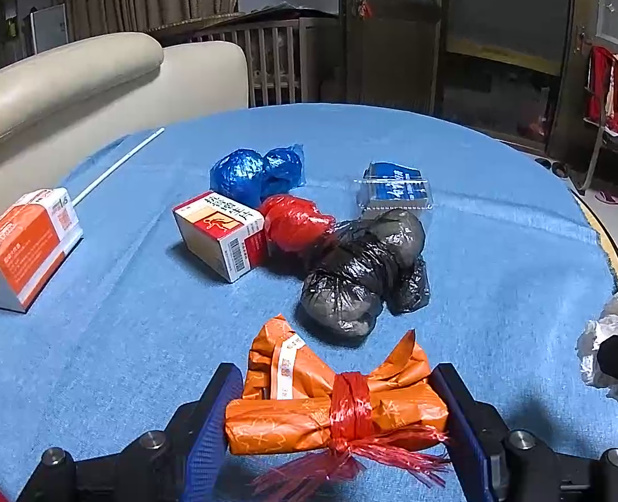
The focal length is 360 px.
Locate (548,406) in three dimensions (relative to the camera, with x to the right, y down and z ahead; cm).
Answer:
(15.9, 10.1, 18.2)

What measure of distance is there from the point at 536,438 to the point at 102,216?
49.5 cm

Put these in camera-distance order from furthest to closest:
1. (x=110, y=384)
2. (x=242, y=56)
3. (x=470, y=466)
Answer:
(x=242, y=56), (x=110, y=384), (x=470, y=466)

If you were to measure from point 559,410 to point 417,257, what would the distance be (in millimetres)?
159

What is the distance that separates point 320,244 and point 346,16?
1.823m

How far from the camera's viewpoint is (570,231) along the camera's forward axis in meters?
0.346

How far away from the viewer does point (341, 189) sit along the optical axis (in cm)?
43.0

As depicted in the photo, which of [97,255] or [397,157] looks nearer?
[97,255]

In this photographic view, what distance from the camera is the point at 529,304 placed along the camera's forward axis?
260 millimetres

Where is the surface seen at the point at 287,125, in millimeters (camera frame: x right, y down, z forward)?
(-44, -242, 661)

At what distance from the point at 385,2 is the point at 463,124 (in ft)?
4.523

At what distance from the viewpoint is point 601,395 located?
179mm

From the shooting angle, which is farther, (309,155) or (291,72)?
(291,72)

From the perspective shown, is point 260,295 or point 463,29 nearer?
point 260,295

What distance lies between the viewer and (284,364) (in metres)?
0.112

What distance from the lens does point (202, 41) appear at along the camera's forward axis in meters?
2.057

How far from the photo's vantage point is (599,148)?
153.2 cm

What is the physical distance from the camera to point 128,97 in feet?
2.177

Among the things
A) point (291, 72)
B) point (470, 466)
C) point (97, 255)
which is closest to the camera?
point (470, 466)

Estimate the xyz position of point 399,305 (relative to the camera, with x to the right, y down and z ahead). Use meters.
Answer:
(0.067, 0.040, 0.260)

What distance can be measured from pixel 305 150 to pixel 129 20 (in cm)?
362.2

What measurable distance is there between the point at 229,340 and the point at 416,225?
0.167m

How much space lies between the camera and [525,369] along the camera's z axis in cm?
20.9
